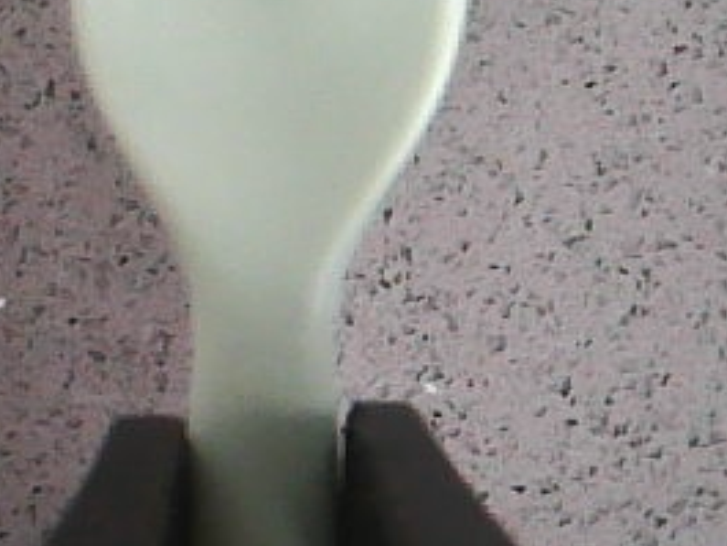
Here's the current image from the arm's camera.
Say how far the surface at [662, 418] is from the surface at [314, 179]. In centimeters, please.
16.1
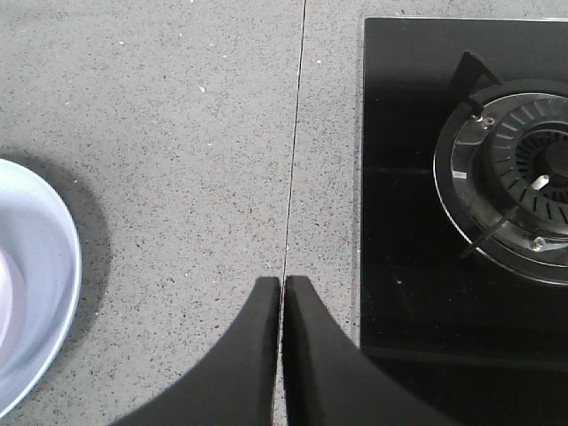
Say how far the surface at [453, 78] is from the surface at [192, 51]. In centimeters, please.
25.2
